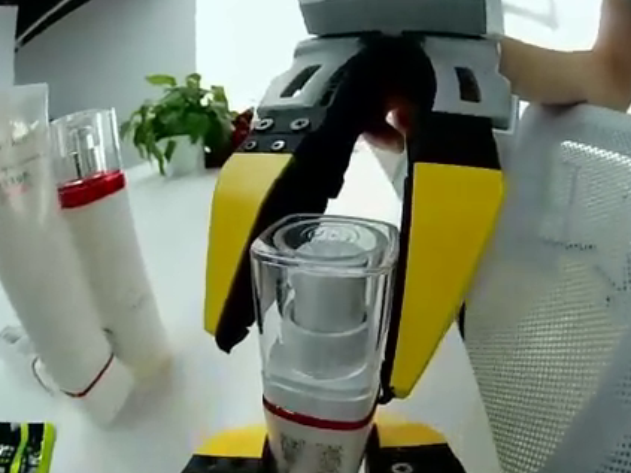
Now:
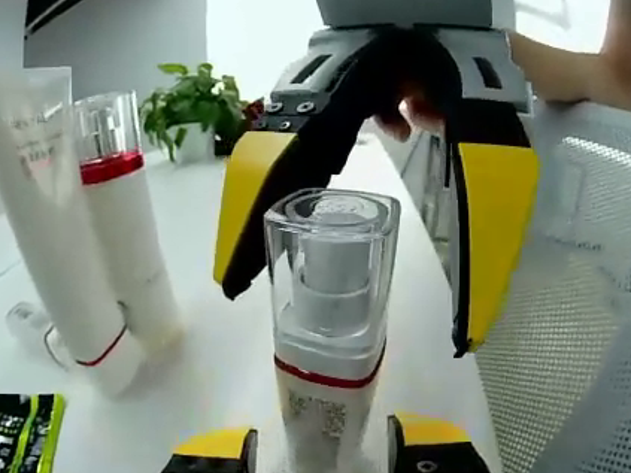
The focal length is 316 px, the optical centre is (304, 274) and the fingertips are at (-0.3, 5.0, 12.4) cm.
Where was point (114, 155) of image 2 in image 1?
[94, 176]
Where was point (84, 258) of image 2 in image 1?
[65, 286]
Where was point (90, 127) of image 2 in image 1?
[69, 147]
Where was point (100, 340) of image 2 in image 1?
[87, 369]
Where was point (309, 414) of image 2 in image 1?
[303, 456]
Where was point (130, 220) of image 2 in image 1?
[113, 243]
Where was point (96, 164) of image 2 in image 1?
[75, 186]
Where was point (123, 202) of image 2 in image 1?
[105, 225]
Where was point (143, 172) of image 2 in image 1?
[126, 192]
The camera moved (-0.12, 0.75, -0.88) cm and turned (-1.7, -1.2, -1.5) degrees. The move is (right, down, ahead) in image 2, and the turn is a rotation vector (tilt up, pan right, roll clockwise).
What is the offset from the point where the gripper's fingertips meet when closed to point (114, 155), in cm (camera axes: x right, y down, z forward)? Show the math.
Match in image 1: (94, 176)
Lens distortion: too large to triangulate
Depth by eye ≈ 14.3 cm
Right of the camera ≈ -10.6 cm
Down from the camera ≈ -6.6 cm
From the fingertips = (right, down, depth) - fingertips = (-10.6, -6.6, 14.3) - (-0.3, 5.0, 12.4) = (-10.3, -11.6, 1.9) cm
If I closed now, would that point be between the fingertips? no
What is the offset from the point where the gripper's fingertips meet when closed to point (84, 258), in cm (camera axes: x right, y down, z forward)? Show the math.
Match in image 1: (65, 286)
Lens distortion: too large to triangulate
Depth by eye ≈ 13.3 cm
Right of the camera ≈ -11.3 cm
Down from the camera ≈ -0.8 cm
From the fingertips = (right, down, depth) - fingertips = (-11.3, -0.8, 13.3) - (-0.3, 5.0, 12.4) = (-11.0, -5.8, 0.9) cm
If I closed now, would that point be between the fingertips? no
